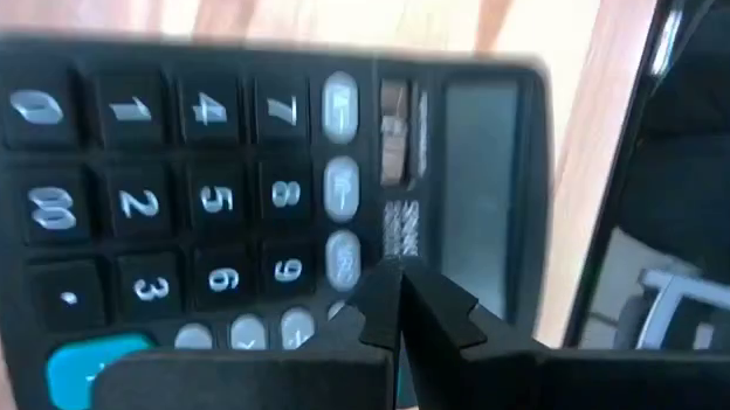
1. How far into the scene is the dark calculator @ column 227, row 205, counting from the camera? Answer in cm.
10.6 cm or so.
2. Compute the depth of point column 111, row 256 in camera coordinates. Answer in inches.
It's 3.9 in away.
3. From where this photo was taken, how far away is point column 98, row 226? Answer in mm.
I'd say 96 mm.
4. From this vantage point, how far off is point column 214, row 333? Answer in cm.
I'd estimate 11.2 cm.
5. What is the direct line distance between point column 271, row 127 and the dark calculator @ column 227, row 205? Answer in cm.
Around 2.5 cm, point to point.
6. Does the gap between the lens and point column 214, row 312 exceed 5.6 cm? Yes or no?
yes
